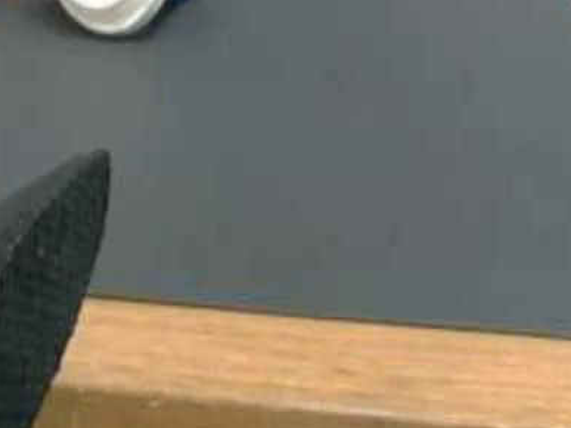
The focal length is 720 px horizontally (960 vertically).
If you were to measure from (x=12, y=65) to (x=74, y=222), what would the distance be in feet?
1.121

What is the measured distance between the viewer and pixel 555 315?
0.262 m

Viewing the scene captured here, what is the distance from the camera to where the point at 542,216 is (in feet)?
1.021

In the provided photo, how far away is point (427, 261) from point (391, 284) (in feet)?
0.068

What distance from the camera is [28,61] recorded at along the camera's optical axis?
42.1 centimetres

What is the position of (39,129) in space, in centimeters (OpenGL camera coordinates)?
(-12.0, 3.1, -36.0)

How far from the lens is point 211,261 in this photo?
0.930 ft

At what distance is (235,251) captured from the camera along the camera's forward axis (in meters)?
0.289

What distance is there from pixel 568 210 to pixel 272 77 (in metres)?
0.178

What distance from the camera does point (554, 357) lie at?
246 millimetres

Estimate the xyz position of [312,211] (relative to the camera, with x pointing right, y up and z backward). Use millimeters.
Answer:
(12, 1, -310)

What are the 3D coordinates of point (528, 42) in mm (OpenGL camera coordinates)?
(166, 87, -473)

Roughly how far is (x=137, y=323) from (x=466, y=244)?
0.133 meters

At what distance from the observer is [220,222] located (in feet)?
0.993

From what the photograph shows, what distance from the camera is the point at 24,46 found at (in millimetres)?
435

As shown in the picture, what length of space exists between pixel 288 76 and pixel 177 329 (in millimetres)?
188

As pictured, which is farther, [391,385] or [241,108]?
[241,108]

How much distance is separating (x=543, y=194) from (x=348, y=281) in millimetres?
112

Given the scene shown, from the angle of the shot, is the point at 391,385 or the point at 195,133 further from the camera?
the point at 195,133

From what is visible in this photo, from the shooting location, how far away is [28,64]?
0.417 metres
